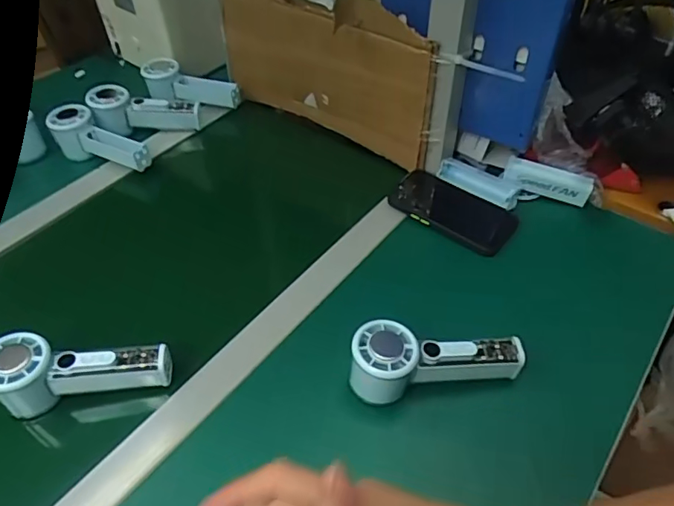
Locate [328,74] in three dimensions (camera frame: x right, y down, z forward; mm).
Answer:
(-11, -225, 668)

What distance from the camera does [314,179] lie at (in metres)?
0.86

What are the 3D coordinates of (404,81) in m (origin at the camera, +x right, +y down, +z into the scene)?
(0.078, -0.198, 0.612)

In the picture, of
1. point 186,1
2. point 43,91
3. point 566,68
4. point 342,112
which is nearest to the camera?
point 566,68

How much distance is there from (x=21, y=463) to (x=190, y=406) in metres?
0.41

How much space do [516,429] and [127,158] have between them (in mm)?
611

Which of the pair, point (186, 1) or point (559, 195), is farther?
point (186, 1)

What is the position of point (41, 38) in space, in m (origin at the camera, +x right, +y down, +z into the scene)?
(-1.038, -0.753, 1.857)

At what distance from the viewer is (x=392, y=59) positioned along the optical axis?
0.60 m

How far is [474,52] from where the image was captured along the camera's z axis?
1.951 feet

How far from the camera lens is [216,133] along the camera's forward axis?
0.86 meters

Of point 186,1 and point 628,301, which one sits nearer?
point 628,301

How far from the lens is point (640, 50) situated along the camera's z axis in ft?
2.02

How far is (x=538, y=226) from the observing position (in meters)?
0.65

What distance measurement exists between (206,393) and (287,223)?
0.50 meters

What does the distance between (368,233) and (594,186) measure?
0.28 metres

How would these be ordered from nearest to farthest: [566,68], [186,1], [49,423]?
[49,423]
[566,68]
[186,1]

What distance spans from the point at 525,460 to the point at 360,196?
1.452 ft

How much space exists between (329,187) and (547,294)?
377 millimetres

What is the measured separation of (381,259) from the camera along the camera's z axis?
644 mm

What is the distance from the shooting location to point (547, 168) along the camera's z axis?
0.64 meters

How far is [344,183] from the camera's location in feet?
2.75

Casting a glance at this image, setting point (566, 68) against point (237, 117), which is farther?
point (237, 117)
